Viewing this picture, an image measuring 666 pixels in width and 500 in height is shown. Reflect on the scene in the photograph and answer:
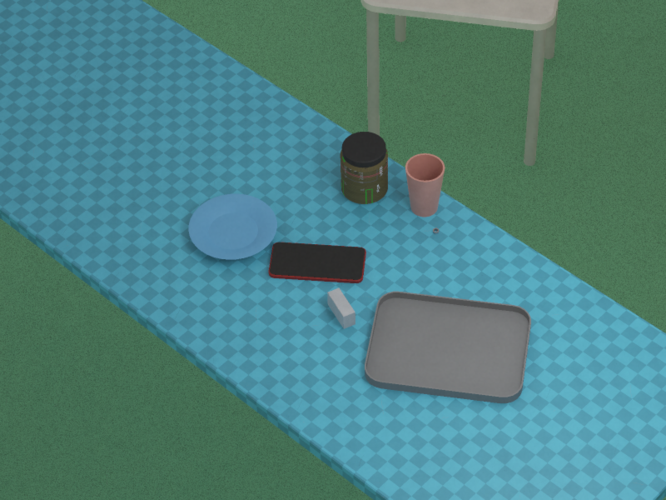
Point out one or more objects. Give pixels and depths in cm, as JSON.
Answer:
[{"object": "block", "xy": [341, 308], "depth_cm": 294.7}, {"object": "plate", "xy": [232, 227], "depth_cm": 310.6}]

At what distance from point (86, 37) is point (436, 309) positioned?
913 millimetres

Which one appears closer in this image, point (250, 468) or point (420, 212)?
point (420, 212)

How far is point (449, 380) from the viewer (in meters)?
2.884

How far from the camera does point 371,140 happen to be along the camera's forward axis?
3093 millimetres

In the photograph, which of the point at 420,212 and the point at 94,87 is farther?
the point at 94,87

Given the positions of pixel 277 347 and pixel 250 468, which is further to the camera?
pixel 250 468

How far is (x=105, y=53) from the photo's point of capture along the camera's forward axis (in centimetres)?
340.3

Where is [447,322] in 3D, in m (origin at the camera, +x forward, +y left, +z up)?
(2.960, -0.183, -0.117)

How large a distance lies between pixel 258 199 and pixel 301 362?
34.7cm

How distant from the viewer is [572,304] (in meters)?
2.983

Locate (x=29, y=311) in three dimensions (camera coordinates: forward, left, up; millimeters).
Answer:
(4169, 684, -138)

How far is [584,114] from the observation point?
4.542 meters

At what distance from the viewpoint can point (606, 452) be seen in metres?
2.792

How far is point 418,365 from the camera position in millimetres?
2905

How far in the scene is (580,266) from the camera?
4.219 meters

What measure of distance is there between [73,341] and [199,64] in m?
0.968

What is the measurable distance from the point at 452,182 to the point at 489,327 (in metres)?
1.479
